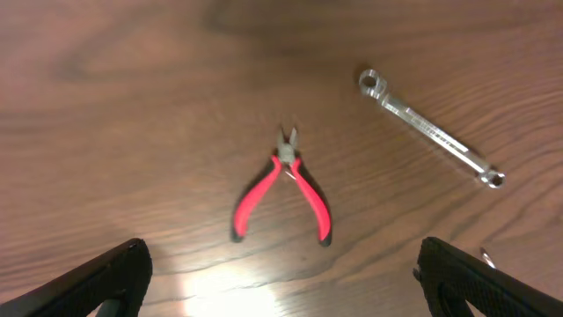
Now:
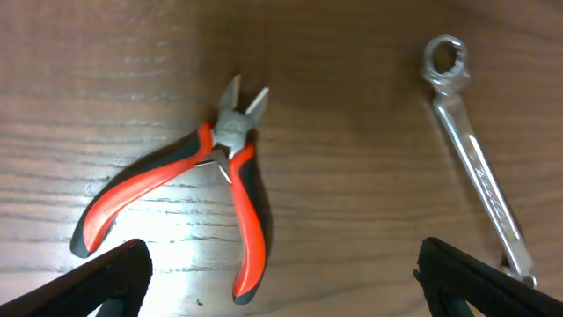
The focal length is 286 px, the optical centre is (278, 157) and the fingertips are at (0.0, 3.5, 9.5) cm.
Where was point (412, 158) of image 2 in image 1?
[383, 134]
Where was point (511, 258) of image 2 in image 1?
[475, 167]
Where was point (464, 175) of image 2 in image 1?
[418, 131]
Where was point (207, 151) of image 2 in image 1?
[279, 167]
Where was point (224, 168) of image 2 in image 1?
[290, 173]
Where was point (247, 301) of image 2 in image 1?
[329, 244]
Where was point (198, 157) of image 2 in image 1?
[277, 171]
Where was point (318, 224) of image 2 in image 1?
[350, 188]
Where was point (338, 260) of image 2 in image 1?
[371, 206]
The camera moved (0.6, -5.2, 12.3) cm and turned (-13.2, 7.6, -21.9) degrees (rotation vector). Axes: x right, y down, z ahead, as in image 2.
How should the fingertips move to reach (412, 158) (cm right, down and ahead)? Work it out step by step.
In image 1: (383, 134)
Lens distortion: small
With the camera's turn undone = (383, 134) rotated by (13.2, -7.6, 21.9) degrees = (358, 103)
Shift in y = 103 - 158 = -55 px
Pixels from centre = 103 - 157 = -54 px
Depth = (focal length · move down - pixels from centre · move ahead) / shift = (286 · (-5.2) - (-54) · 12.3) / (-55) = (-1487.2 - (-664.2)) / (-55) = -823 / (-55) = 15.0 cm
Right of the camera = (x - centre x) · depth / focal length = (412 - 278) · 15.0 / 286 = 7.0 cm
Down from the camera = (y - centre y) · depth / focal length = (158 - 157) · 15.0 / 286 = 0.1 cm
From the fingertips = (right, down, depth) - fingertips = (7.0, 0.1, 15.0) - (0.0, 3.5, 9.5) = (7.0, -3.4, 5.5) cm
Is that point where the fingertips would close? no
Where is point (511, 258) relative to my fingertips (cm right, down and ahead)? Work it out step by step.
In image 1: (475, 167)
Lens distortion: small
With the camera's turn undone = (475, 167) rotated by (13.2, -7.6, 21.9) degrees = (418, 164)
Shift in y = 164 - 258 = -94 px
Pixels from centre = 164 - 157 = 7 px
Depth = (focal length · move down - pixels from centre · move ahead) / shift = (286 · (-5.2) - 7 · 12.3) / (-94) = (-1487.2 - 86.1) / (-94) = -1573.3 / (-94) = 16.7 cm
Right of the camera = (x - centre x) · depth / focal length = (511 - 278) · 16.7 / 286 = 13.6 cm
Down from the camera = (y - centre y) · depth / focal length = (258 - 157) · 16.7 / 286 = 5.9 cm
From the fingertips = (right, down, depth) - fingertips = (13.6, 5.9, 16.7) - (0.0, 3.5, 9.5) = (13.6, 2.4, 7.2) cm
Is that point where the fingertips would close? no
